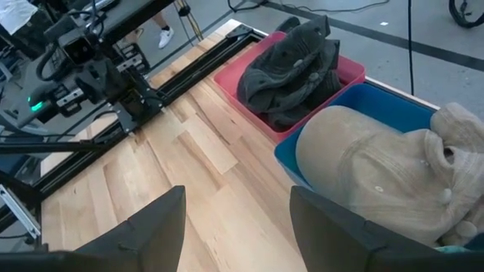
relative position of the red tray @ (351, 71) wrt fingertips in gripper coords
Give it in meters.
0.220 m right; 0.024 m up; 0.378 m forward.

How much does the wrist need to advance for the fingertips to be even with the tan hat @ (405, 180) (meters)?
~0.173 m.

The tan hat @ (405, 180): left or right of the hand?
Right.

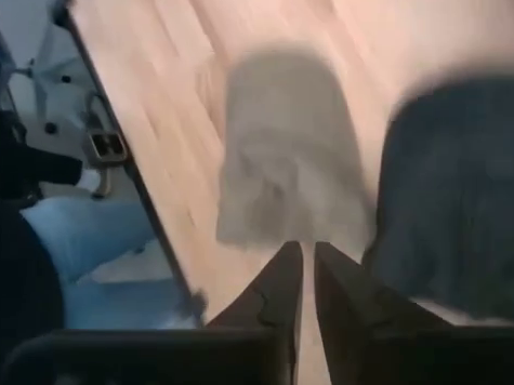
How much does the wrist need to advance for the fingertips to be even with the beige cloth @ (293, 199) (meters)?
~0.185 m.

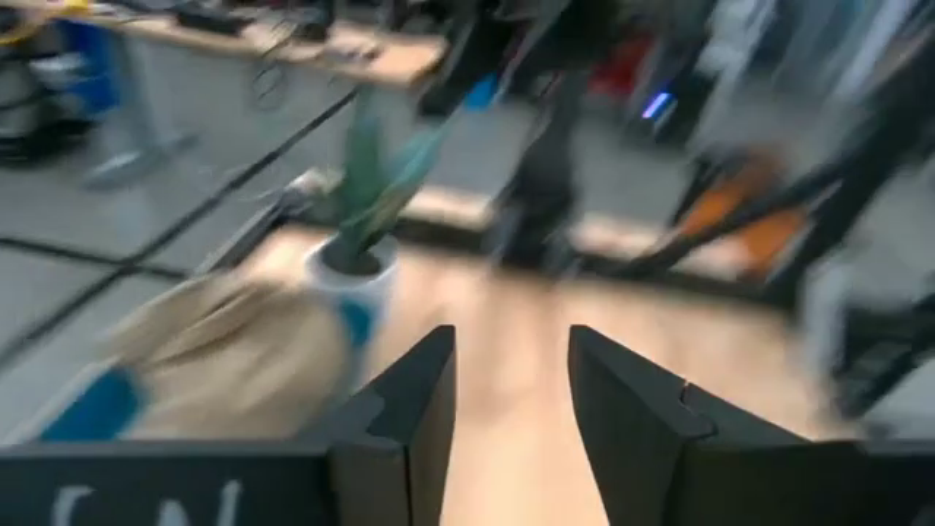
How much does the wrist need to advance for the fingertips to be even with the beige cloth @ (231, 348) (meters)?
~0.238 m.

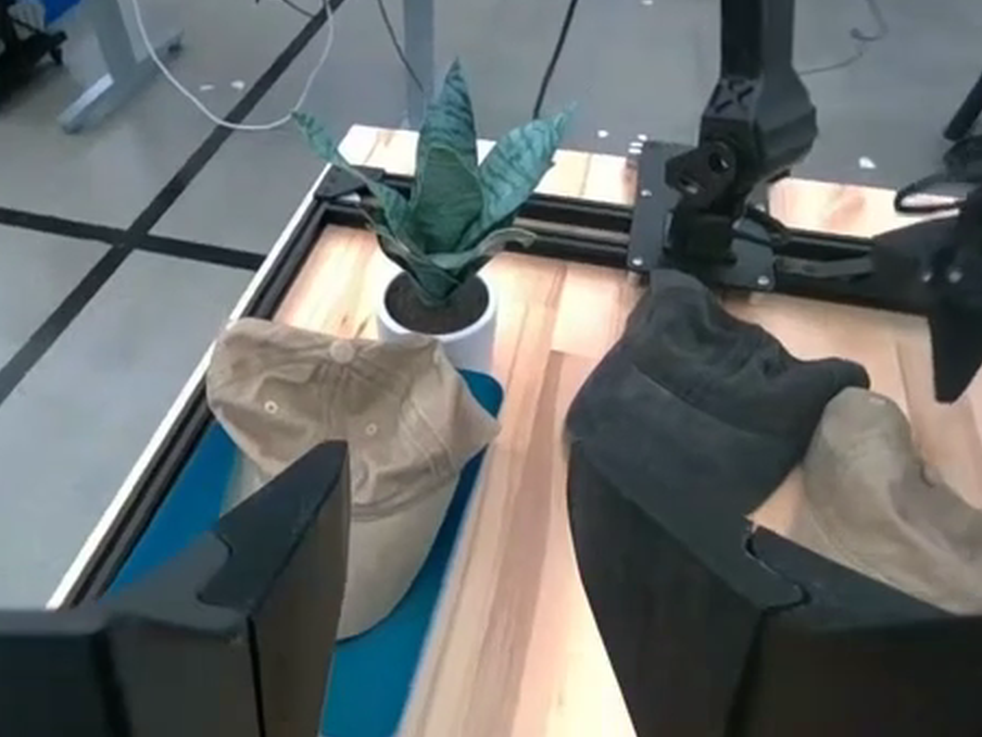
How much does the wrist need to advance for the fingertips to be even with the tan hat @ (303, 388) (meters)?
~0.327 m.

